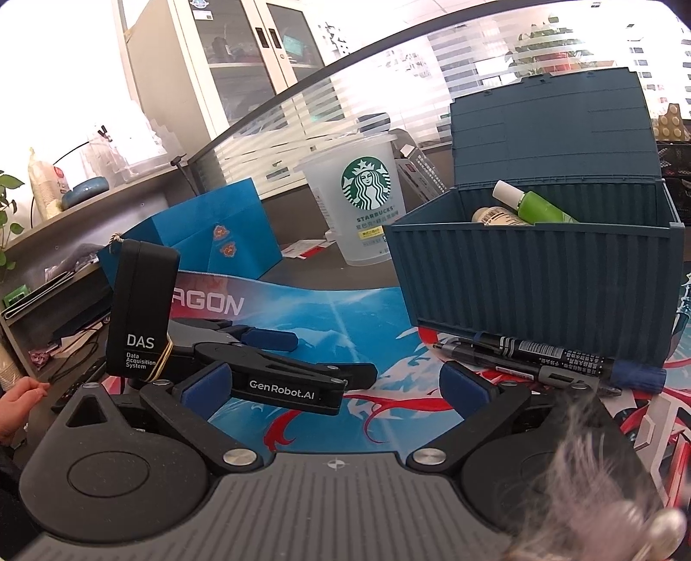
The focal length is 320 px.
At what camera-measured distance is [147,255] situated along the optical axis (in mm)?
144

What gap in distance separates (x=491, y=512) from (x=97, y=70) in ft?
5.215

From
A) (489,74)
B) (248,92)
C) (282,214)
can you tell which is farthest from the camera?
(248,92)

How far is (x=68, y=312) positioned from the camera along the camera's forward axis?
0.815 m

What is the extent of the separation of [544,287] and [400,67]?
482 mm

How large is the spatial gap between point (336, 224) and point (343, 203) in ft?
0.126

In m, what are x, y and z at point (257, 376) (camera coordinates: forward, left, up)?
(0.159, 0.039, -0.046)

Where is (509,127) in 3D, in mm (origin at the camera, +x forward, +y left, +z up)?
(238, -162, 146)

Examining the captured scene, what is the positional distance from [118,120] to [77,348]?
29.60 inches

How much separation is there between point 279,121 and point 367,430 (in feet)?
2.254

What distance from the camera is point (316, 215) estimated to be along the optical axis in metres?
0.721

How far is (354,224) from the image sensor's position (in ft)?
1.464

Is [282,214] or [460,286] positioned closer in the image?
[460,286]

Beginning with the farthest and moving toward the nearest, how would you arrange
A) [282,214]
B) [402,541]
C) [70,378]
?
[282,214] > [70,378] > [402,541]

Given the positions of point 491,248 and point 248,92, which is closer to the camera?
point 491,248

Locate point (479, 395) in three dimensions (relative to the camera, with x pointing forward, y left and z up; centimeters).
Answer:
(9.0, -4.6, -3.4)

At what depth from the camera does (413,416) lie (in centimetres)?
18.5

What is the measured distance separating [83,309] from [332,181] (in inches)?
38.83

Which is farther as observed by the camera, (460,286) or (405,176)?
(405,176)

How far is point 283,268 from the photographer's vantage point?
0.624m

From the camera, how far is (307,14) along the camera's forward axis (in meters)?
1.181

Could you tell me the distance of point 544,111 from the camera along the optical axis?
0.677 ft

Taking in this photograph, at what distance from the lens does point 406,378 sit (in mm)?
220
